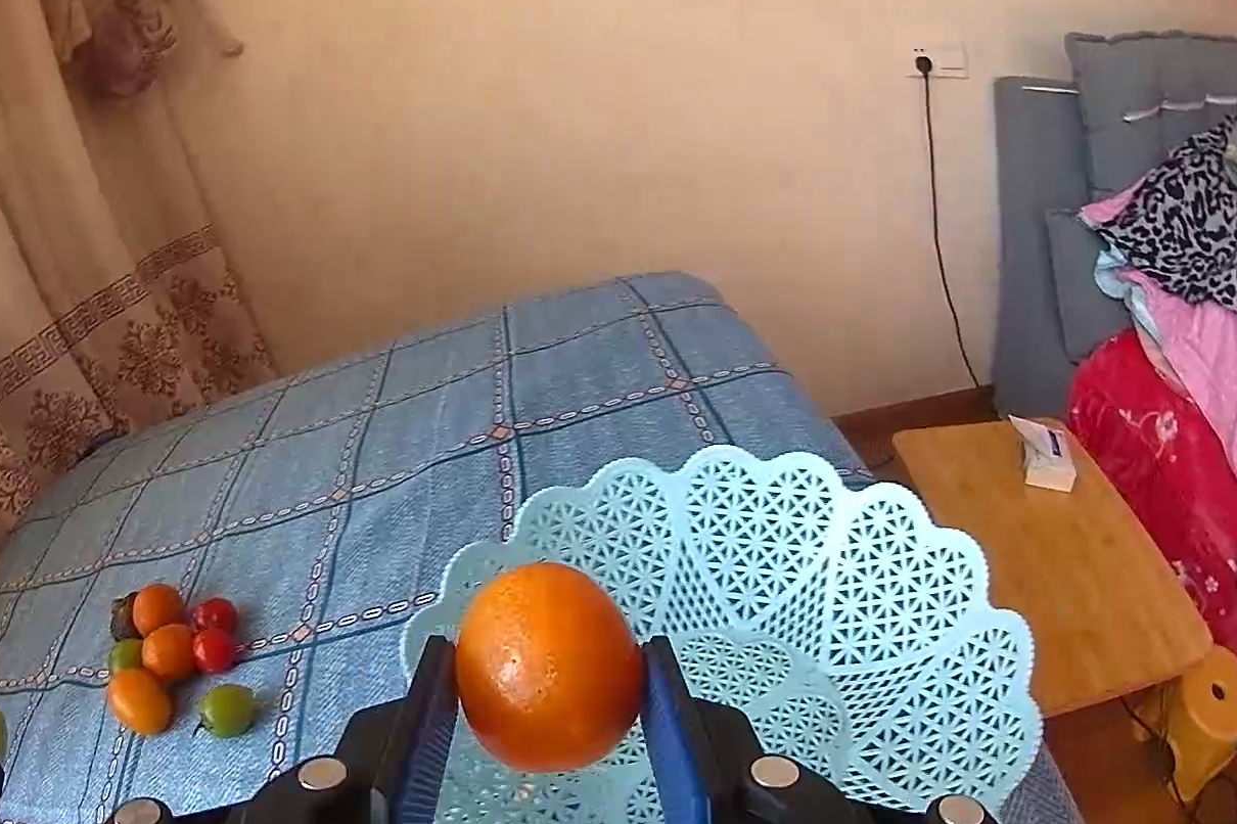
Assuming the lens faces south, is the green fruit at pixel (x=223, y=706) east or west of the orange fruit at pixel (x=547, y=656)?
east

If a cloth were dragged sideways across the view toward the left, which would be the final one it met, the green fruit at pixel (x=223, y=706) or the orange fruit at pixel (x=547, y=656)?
the green fruit

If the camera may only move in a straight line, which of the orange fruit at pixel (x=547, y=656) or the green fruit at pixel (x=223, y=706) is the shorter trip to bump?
the orange fruit

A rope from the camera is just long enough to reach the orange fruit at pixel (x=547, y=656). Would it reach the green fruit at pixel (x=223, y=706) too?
no

